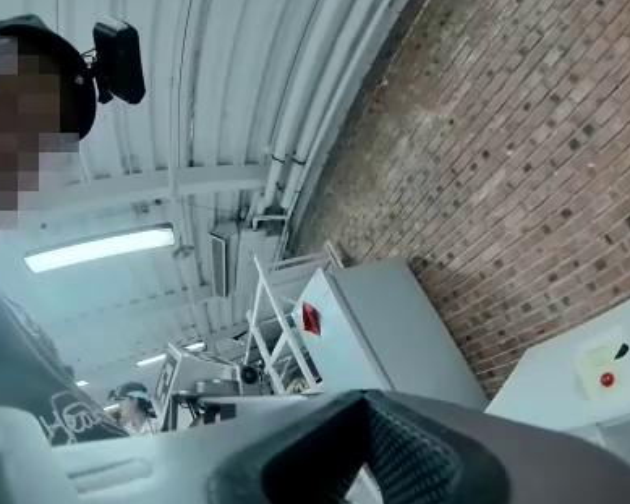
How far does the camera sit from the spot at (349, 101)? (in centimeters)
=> 154.3 centimeters
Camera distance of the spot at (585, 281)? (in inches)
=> 22.1 inches
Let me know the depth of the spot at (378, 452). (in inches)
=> 3.3 inches
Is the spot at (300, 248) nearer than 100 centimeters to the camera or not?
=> no
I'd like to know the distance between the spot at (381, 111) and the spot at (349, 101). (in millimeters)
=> 322 millimeters
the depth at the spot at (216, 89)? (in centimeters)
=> 151.2 centimeters
